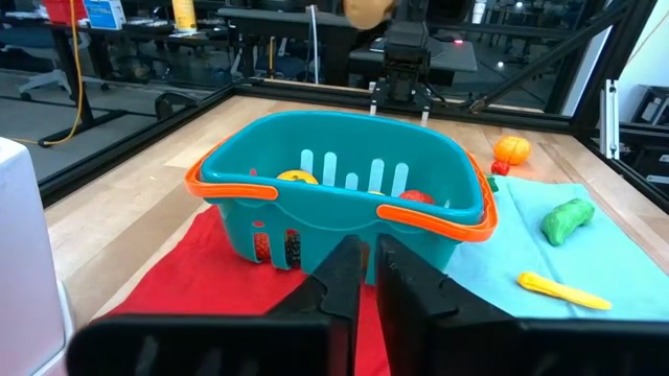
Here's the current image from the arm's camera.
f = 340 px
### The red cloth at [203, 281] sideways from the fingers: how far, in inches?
Left: 4.8 in

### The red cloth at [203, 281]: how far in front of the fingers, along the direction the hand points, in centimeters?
14.0 cm

